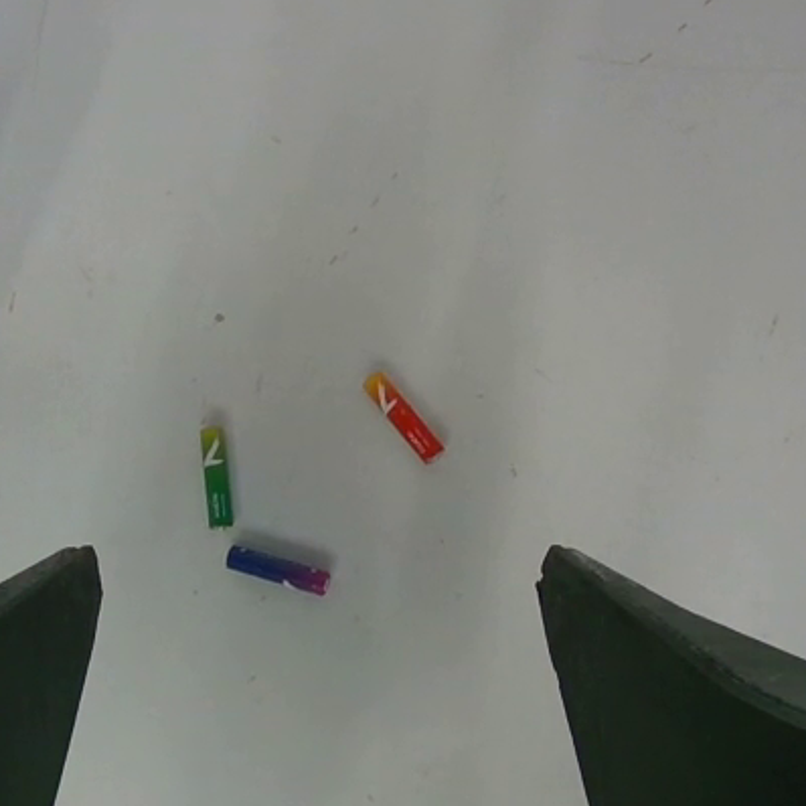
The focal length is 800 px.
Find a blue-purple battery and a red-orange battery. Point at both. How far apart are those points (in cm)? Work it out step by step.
Blue-purple battery: pixel (262, 566), depth ≈ 32.6 cm
Red-orange battery: pixel (379, 387), depth ≈ 32.6 cm
Gap in the image plane ≈ 8.8 cm
Depth gap = 32.6 - 32.6 = 0.0 cm
Distance = sqrt(gap in the image plane^2 + depth gap^2) = sqrt(8.8^2 + 0.0^2) = 8.8 cm
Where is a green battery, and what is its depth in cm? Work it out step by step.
Pixel: (213, 438)
Edge pixels: (211, 427), (222, 528)
Size in the image = sqrt((222 - 211)^2 + (528 - 427)^2) = 102 px
True size ≈ 4.3 cm
Depth = focal length * true size / size in the image = 800 * 4.3 / 102 = 33.7 cm
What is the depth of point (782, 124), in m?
0.316
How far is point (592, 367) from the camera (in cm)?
31.8
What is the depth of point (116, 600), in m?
0.344
